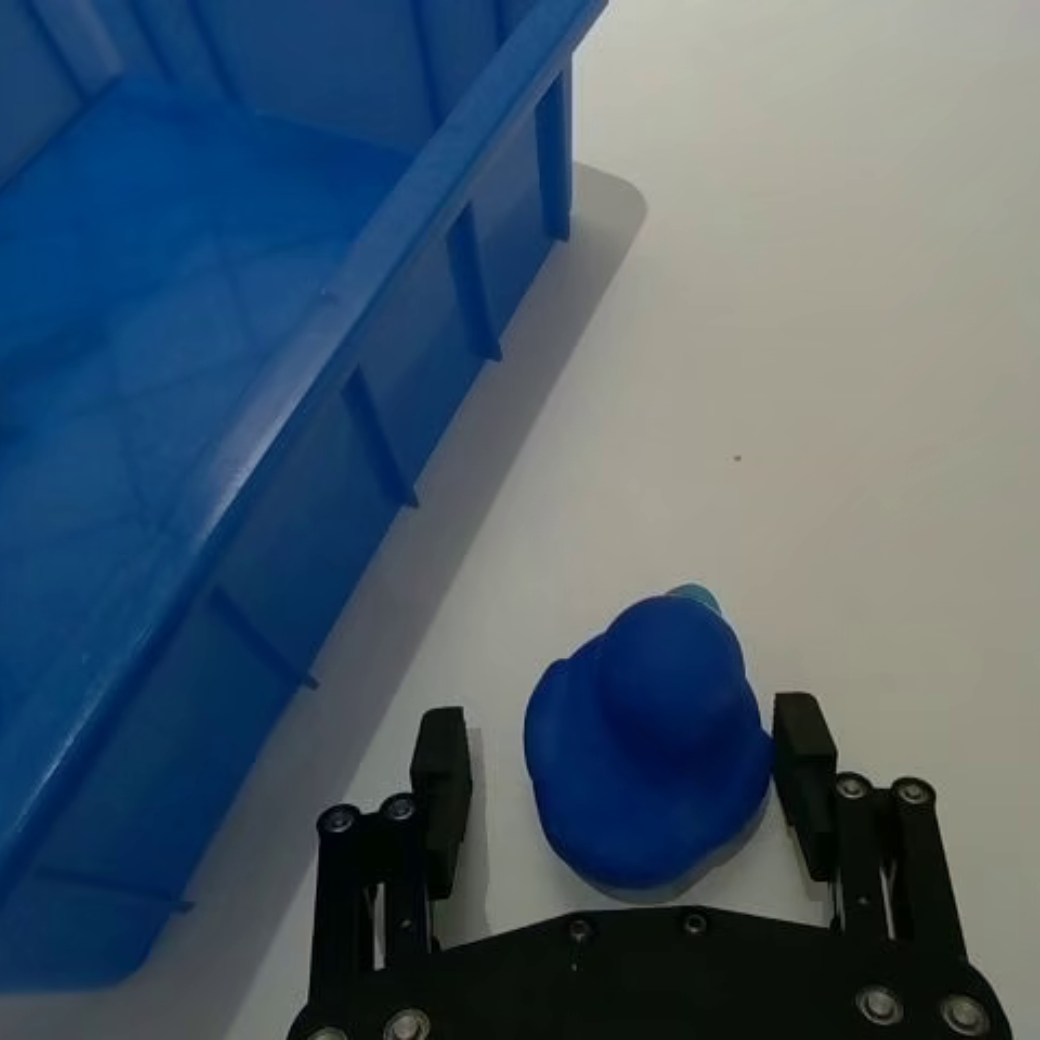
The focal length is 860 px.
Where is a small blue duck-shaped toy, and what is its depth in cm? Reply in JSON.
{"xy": [648, 746], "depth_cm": 14.3}
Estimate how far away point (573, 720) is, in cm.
15.5
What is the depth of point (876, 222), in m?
0.252
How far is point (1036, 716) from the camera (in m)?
0.184
